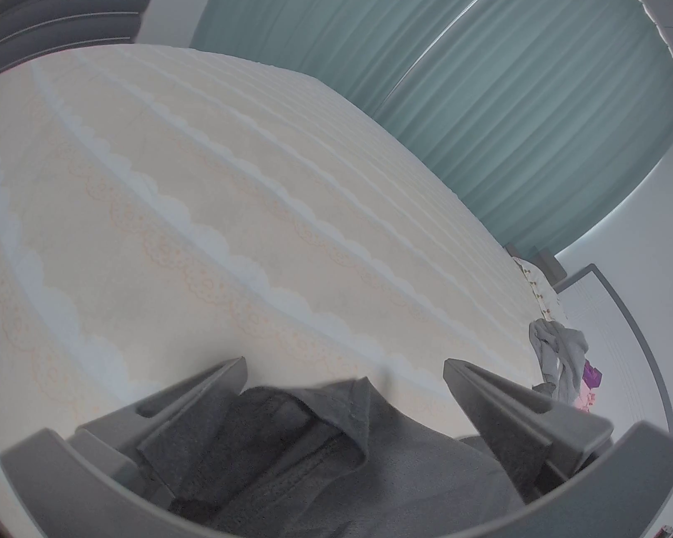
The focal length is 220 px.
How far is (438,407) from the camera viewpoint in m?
0.128

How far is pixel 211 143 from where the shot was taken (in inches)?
5.84

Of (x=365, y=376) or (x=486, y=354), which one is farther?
(x=486, y=354)

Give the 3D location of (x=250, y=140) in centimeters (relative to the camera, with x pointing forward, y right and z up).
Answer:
(18.1, -8.4, 12.4)

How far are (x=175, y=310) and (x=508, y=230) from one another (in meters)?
1.779

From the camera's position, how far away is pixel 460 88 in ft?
2.778

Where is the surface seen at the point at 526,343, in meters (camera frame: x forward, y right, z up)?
(0.345, 0.400, -0.164)

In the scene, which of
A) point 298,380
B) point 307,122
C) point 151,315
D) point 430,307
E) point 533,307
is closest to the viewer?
point 151,315

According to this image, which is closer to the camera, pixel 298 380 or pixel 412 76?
pixel 298 380

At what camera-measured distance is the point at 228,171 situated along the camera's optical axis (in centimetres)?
14.2

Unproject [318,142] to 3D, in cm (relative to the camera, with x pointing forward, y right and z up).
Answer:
(27.2, -2.6, 17.7)

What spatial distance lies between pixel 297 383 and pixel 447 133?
4.698 ft

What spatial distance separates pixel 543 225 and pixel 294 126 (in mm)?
1782

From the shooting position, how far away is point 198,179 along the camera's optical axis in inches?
4.83

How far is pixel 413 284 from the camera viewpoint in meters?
0.198

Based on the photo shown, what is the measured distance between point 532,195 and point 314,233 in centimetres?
164.8

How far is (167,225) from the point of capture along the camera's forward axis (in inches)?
3.77

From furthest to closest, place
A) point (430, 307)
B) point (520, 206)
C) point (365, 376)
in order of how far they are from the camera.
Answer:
point (520, 206), point (430, 307), point (365, 376)

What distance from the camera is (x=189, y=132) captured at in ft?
0.459

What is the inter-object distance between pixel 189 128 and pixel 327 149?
0.180 metres

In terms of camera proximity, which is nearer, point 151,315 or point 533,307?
point 151,315

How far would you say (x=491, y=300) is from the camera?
0.331 meters

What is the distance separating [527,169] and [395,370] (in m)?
1.583
